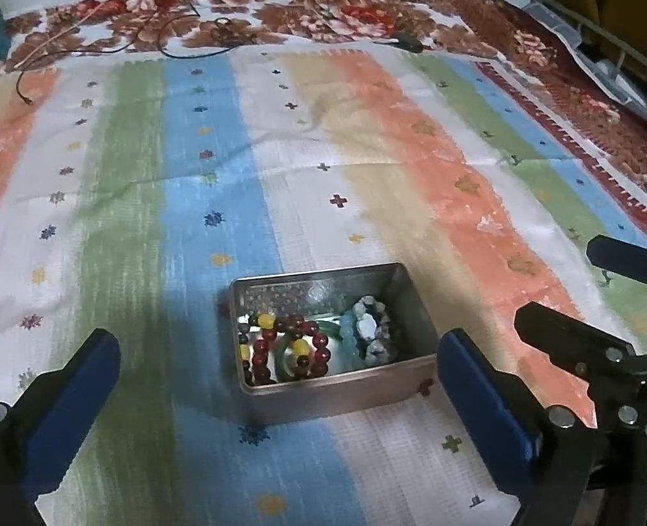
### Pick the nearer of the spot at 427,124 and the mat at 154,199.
The mat at 154,199

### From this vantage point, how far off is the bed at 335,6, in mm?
848 millimeters

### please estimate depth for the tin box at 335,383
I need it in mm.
246 millimeters

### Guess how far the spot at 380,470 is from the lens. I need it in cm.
26.0 centimeters

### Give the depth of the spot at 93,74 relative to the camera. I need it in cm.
57.4 centimeters

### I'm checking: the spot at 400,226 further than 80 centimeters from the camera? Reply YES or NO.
NO

